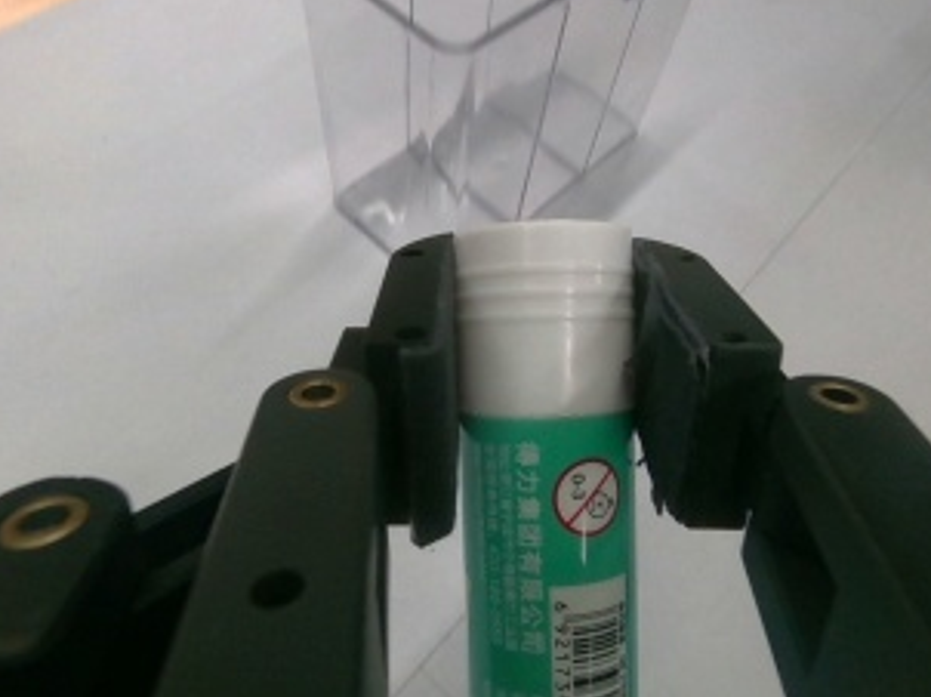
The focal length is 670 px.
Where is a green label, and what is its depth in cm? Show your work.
Location: (547, 467)
Endpoints: (471, 573), (631, 570)
Size in the image = sqrt((631 - 471)^2 + (573 - 570)^2) = 160 px
Physical size: about 2.0 cm
Depth = focal length * physical size / size in the image = 670 * 2.0 / 160 = 8.4 cm
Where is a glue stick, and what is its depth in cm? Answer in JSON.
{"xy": [544, 272], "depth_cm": 8.4}
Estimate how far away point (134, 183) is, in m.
0.249
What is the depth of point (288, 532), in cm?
5.7
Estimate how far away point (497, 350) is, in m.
0.084
